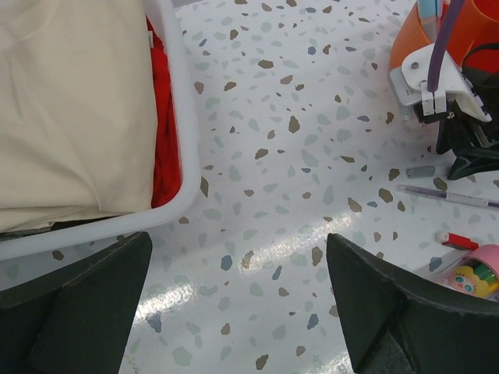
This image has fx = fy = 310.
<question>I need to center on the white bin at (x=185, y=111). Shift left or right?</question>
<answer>Left</answer>
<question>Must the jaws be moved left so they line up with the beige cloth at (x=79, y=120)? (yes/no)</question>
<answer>Yes</answer>
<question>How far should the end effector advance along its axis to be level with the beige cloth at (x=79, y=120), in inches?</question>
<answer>4.0 in</answer>
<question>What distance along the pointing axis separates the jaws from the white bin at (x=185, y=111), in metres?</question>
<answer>0.144 m</answer>
